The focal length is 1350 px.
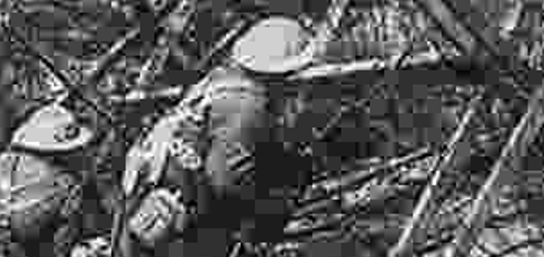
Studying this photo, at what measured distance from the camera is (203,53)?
306 inches

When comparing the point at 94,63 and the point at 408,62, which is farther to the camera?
the point at 94,63

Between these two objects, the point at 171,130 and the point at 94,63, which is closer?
the point at 171,130

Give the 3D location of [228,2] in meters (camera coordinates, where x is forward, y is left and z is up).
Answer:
(7.86, 0.25, 0.73)

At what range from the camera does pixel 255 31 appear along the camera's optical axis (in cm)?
640

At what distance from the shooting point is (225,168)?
6165 mm

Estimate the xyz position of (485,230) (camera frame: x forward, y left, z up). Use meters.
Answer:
(6.85, -1.07, -0.51)

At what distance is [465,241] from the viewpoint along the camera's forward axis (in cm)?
630

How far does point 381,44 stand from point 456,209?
963mm

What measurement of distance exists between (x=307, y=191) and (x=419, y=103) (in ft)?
2.63

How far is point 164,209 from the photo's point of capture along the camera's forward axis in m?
6.19

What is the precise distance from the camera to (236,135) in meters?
6.22

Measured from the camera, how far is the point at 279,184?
21.8 ft

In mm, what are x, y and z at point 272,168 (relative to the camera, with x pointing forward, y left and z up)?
(6454, 1, -188)

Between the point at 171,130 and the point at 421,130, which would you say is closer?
the point at 171,130

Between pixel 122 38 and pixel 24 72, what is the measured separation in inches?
53.5

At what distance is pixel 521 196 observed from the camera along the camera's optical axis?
7.06 m

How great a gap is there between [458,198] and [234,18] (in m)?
1.72

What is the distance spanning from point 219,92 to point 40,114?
4.58 ft

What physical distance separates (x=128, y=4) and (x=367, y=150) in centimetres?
160

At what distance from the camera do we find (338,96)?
6655mm
